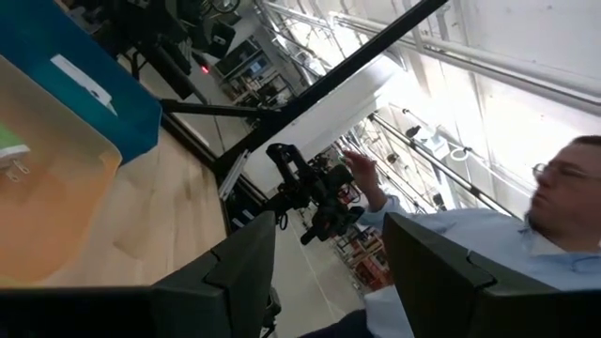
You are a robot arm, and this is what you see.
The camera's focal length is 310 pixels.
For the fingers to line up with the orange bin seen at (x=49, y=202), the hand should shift 21.2 centimeters left.
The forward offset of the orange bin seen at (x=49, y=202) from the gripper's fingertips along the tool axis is 11.9 centimeters.
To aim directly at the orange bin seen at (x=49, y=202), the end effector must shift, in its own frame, down.
